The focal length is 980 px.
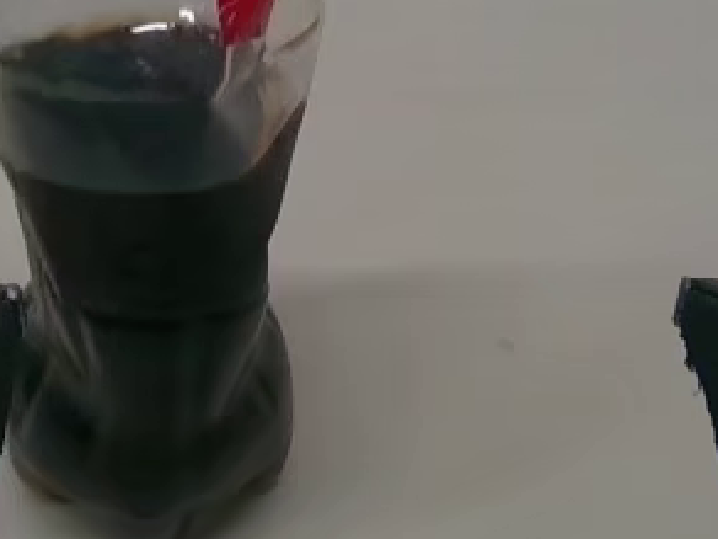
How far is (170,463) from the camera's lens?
6.73 inches

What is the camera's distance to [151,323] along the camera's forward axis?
0.15 meters

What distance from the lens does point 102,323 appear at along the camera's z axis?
0.15 meters

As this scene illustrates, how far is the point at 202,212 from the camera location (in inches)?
5.50

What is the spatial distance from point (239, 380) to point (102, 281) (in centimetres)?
3.8

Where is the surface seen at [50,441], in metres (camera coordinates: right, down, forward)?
(-0.055, 0.031, 0.172)

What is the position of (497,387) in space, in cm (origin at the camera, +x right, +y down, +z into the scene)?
(3.0, 2.6, 22.0)

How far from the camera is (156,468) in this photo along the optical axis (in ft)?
0.56

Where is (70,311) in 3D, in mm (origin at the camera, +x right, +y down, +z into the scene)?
(-46, 7, 152)

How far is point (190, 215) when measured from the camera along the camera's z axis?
139mm

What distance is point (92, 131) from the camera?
0.417ft

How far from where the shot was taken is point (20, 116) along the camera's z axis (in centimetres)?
12.8

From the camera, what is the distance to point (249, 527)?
18.8 cm
